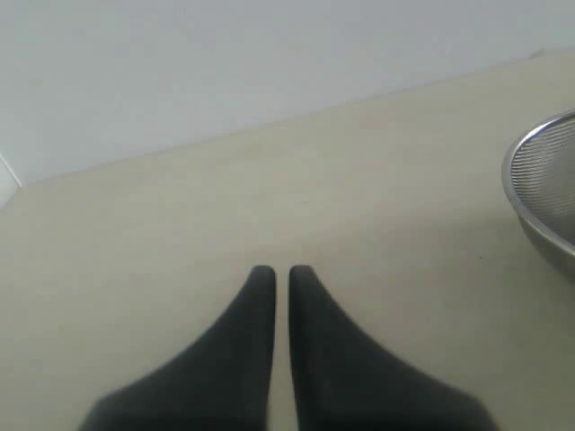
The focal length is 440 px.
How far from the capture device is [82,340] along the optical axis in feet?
1.34

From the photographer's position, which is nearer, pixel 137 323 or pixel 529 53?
pixel 137 323

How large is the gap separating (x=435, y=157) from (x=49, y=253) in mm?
481

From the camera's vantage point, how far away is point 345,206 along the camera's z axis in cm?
47.7

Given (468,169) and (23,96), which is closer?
(468,169)

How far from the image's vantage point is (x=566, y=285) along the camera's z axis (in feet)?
1.06

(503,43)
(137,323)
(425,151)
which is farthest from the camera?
(503,43)

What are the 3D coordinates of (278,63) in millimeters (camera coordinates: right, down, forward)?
(-11, -200, 670)

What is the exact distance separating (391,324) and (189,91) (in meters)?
0.49

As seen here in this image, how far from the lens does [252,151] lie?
0.65 m

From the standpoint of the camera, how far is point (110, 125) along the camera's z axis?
28.14 inches

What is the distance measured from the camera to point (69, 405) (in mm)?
350

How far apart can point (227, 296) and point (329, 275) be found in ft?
0.31

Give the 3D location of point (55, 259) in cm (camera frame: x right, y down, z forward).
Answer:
(-27.9, 7.7, 54.1)

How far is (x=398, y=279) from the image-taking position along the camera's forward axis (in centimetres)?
36.9

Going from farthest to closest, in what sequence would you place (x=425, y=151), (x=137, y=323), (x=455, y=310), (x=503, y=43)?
(x=503, y=43)
(x=425, y=151)
(x=137, y=323)
(x=455, y=310)

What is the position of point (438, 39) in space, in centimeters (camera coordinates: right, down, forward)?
(22.7, -23.2, 66.0)

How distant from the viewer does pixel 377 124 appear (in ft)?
2.03

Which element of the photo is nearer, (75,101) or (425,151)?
(425,151)

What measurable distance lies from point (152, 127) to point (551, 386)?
630mm

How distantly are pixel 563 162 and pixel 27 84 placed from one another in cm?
69.9

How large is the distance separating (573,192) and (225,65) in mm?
489

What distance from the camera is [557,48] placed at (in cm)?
67.4
